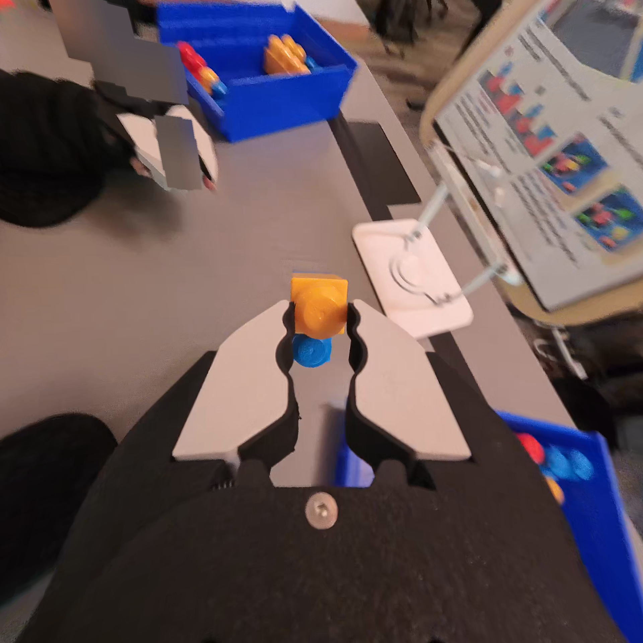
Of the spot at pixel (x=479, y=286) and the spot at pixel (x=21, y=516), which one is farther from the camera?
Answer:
spot at pixel (x=479, y=286)
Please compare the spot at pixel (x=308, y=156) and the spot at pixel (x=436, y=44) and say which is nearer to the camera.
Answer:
spot at pixel (x=308, y=156)
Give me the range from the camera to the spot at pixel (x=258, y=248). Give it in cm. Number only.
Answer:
42.1
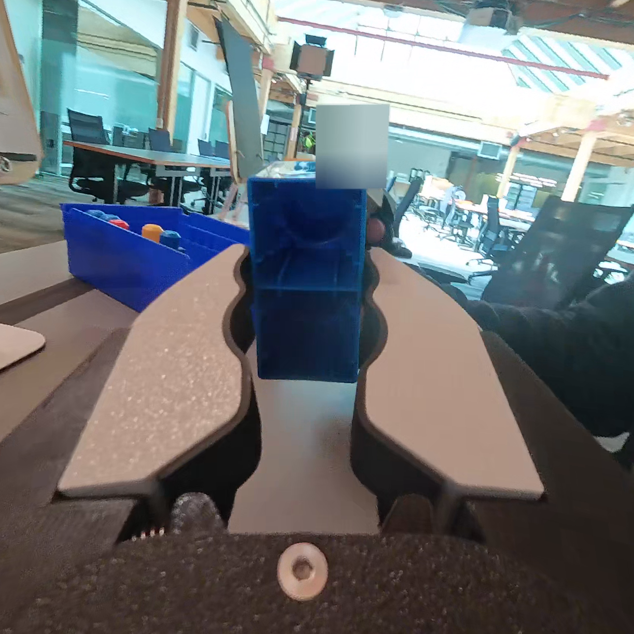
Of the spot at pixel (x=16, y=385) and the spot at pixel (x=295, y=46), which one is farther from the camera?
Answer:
spot at pixel (x=295, y=46)
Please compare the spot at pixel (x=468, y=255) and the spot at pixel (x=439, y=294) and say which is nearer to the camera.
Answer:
spot at pixel (x=439, y=294)
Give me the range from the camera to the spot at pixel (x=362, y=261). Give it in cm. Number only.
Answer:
11.7
